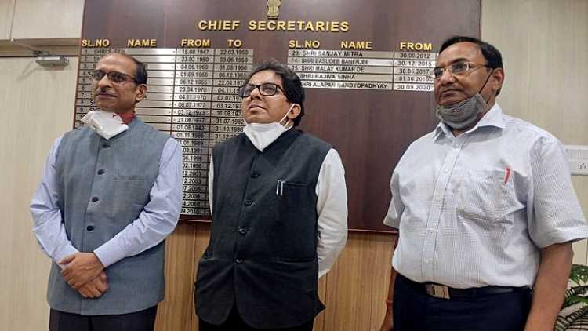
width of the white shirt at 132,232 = 0.5 meters
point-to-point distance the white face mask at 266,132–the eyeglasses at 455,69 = 0.6 meters
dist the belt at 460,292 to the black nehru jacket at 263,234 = 0.6 meters
